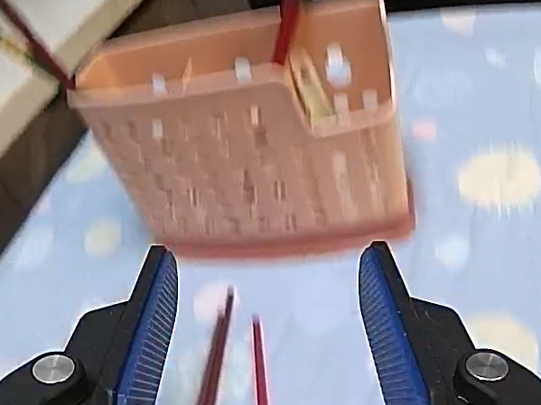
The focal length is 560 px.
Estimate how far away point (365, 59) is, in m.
0.327
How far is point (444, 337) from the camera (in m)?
0.087
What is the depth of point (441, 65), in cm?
48.1
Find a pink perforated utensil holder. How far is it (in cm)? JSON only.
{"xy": [210, 142], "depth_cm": 31.1}
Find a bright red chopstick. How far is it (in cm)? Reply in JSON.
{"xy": [261, 382], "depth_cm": 29.5}
